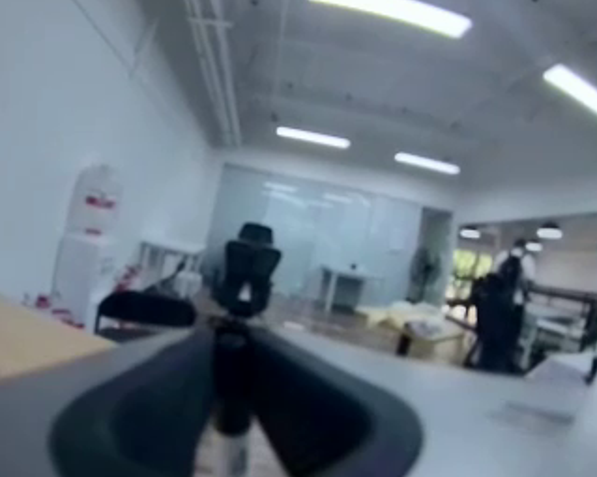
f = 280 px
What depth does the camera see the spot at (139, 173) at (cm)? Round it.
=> I'd estimate 223 centimeters.
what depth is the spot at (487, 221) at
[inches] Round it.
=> Maybe 202 inches.
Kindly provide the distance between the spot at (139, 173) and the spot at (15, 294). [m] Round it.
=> About 1.54 meters.
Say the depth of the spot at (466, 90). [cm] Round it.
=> Roughly 368 centimeters.
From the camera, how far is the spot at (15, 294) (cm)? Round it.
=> Roughly 101 centimeters.
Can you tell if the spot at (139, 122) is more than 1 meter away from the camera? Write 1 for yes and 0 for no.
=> 1
